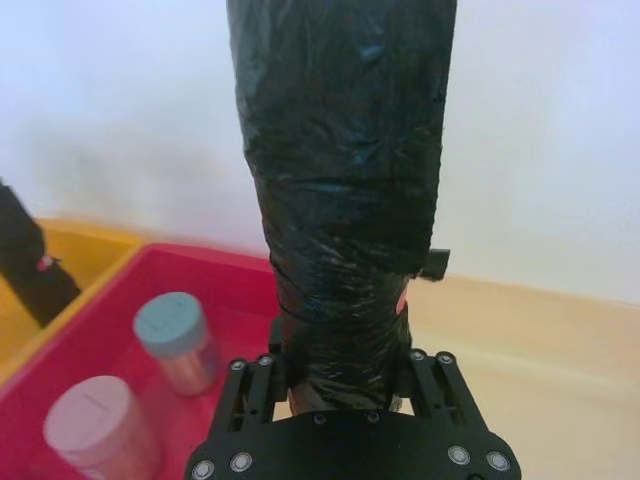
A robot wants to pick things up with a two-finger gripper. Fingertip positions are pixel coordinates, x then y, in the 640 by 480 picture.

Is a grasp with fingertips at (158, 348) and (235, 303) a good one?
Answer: No

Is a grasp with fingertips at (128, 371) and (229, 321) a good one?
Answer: Yes

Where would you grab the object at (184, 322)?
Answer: [[135, 362], [218, 319]]

